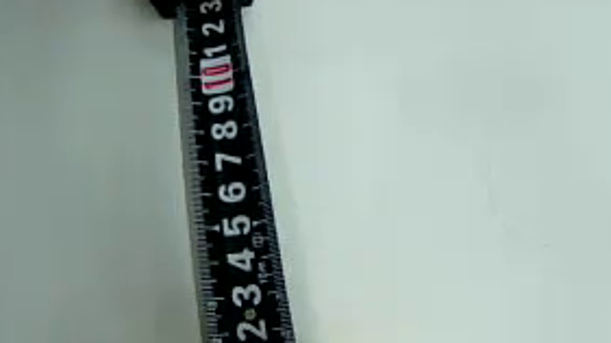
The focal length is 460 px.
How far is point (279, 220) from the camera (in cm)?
13.9
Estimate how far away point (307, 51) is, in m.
0.16
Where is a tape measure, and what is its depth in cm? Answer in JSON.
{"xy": [246, 324], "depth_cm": 11.8}
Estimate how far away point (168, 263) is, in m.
0.14
